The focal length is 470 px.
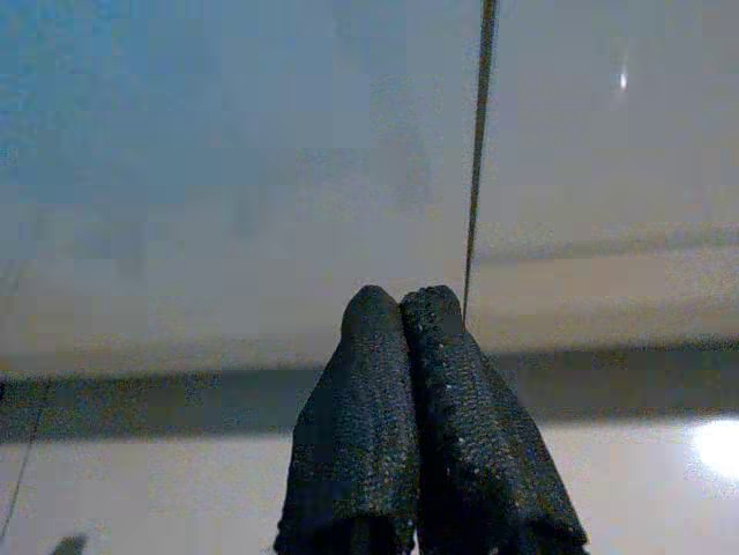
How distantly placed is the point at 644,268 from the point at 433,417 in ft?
1.367

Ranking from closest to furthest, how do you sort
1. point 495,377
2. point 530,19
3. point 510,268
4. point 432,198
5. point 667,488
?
point 495,377 → point 530,19 → point 432,198 → point 510,268 → point 667,488

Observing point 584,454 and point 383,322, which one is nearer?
point 383,322

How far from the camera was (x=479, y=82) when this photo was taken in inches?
9.29

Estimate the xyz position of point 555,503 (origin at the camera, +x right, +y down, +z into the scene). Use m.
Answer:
(0.023, 0.029, 0.058)

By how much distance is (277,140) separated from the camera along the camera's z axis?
0.269m

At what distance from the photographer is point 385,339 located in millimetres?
73

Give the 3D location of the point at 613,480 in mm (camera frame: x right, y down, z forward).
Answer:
(307, 264, 589)

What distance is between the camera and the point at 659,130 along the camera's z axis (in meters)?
0.264

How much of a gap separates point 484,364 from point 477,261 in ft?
1.077

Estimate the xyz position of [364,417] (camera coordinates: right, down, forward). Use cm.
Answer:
(-0.1, 1.9, 6.0)

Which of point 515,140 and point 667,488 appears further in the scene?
point 667,488

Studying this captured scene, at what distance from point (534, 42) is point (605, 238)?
199mm

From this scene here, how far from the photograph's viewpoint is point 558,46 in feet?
0.720

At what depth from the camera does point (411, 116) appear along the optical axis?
0.254 m

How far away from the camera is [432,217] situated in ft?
1.110

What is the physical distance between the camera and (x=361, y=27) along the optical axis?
209mm

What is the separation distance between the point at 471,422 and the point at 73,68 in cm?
25.7

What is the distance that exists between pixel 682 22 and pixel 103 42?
0.264 metres

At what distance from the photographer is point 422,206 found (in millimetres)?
326

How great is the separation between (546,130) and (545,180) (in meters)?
0.046

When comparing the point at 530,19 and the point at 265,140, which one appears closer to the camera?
the point at 530,19

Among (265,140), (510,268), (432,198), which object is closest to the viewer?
(265,140)
